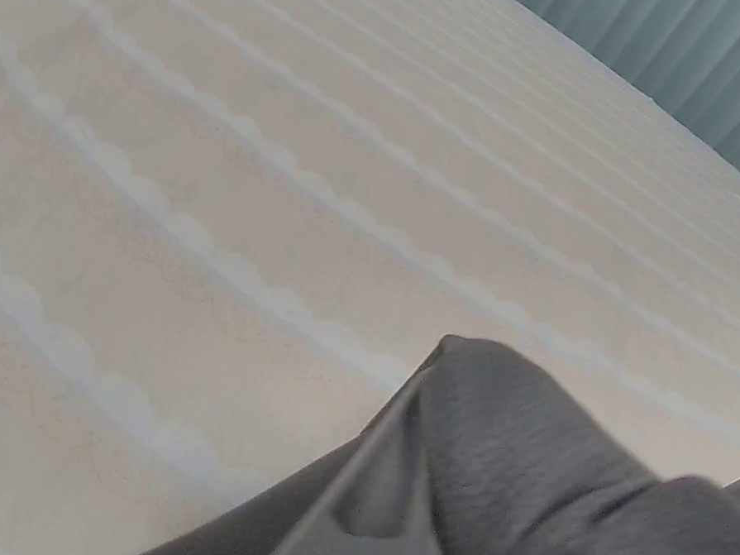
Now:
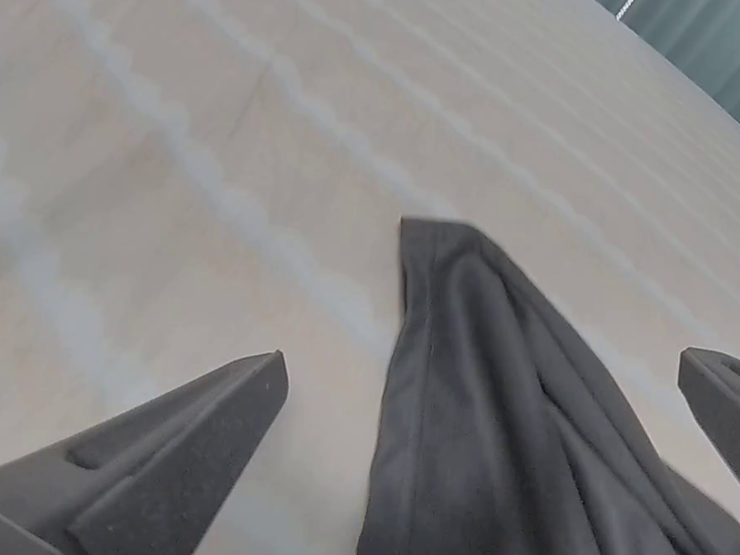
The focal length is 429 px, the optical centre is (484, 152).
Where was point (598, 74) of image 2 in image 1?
[436, 19]
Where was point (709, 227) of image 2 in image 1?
[530, 140]
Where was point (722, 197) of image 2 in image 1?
[558, 120]
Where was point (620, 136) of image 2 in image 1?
[440, 66]
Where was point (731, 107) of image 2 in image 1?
[612, 58]
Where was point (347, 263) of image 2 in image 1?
[117, 139]
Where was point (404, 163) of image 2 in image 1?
[187, 76]
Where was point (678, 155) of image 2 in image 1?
[512, 85]
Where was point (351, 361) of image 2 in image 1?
[104, 201]
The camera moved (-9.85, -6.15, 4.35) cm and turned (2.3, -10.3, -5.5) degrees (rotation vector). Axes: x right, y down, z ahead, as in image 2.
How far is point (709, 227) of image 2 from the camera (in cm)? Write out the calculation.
Match in image 1: (530, 140)
Lens distortion: too large to triangulate
Estimated depth ~ 40.3 cm
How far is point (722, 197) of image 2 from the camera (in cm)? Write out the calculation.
Match in image 1: (558, 120)
Lens distortion: too large to triangulate
Estimated depth ~ 49.4 cm
